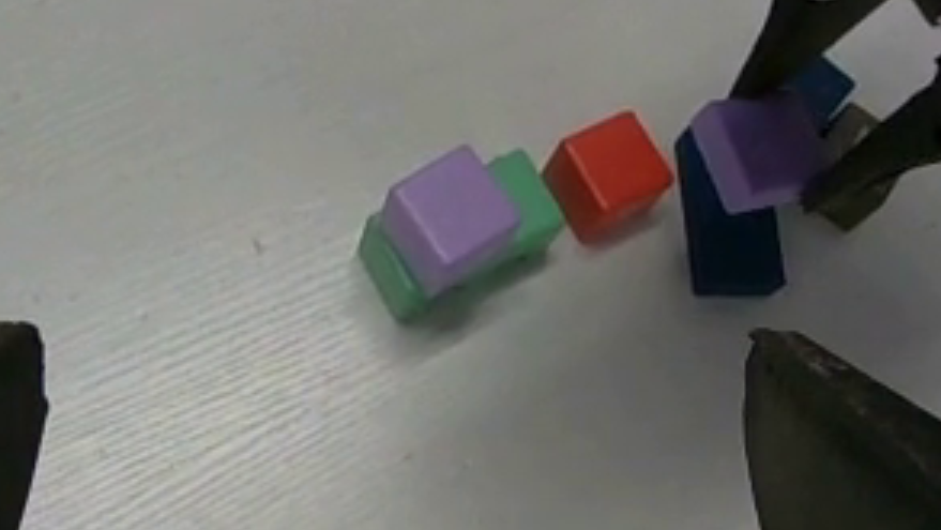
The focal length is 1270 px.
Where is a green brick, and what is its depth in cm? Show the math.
Pixel: (515, 171)
Edges: (522, 151), (533, 256)
Size in pixels = sqrt((533 - 522)^2 + (256 - 151)^2) = 106 px
True size ≈ 3.5 cm
Distance from the camera = focal length * true size / size in pixels = 1270 * 3.5 / 106 = 41.9 cm
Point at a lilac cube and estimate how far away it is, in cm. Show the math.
Pixel: (451, 216)
Edges: (400, 250), (500, 187)
Size in pixels = sqrt((500 - 400)^2 + (250 - 187)^2) = 118 px
True size ≈ 3.5 cm
Distance from the camera = focal length * true size / size in pixels = 1270 * 3.5 / 118 = 37.7 cm
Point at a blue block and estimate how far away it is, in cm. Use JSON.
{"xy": [737, 252], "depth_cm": 43.5}
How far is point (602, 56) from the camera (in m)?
0.472
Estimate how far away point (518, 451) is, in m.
0.410
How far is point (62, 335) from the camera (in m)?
0.400
